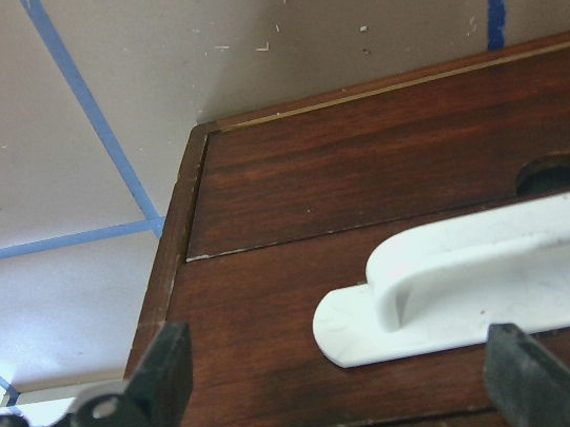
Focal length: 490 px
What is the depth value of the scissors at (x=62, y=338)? This photo doesn't show any scissors.
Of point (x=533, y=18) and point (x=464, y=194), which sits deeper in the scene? Point (x=533, y=18), it's more distant.
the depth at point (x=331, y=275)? 191 mm or so.
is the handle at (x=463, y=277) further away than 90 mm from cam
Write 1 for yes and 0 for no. 1
